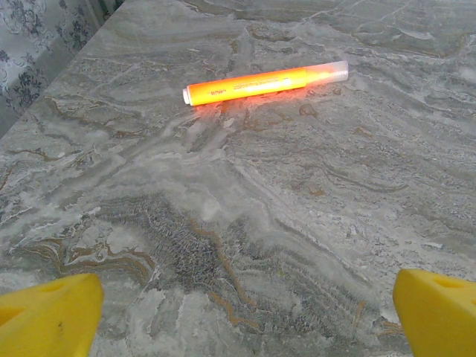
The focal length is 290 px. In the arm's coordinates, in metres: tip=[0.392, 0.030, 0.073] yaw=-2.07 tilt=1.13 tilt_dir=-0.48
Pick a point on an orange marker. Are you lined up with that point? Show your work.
Orange marker: pixel (232, 88)
Where the gripper would land if lowered straight down: (251, 329)
Offset right in the picture ~ -0.013 m
Offset up in the picture ~ 0.167 m
Picture right, in the arm's axes = (cos(yaw), sin(yaw)) = (cos(-2.07), sin(-2.07)) = (-0.479, -0.878)
Picture up, in the arm's axes = (-sin(yaw), cos(yaw)) = (0.878, -0.479)
Move = offset right * picture right + offset up * picture up = -0.013 * (-0.479, -0.878) + 0.167 * (0.878, -0.479) = (0.153, -0.069) m
New position = tip + move = (0.392, 0.030) + (0.153, -0.069) = (0.545, -0.039) m
Length of the move = sqrt(0.153**2 + (-0.069)**2) = 0.168 m
Lined up (within 0.02 m)? 0.168 >= 0.02, so no
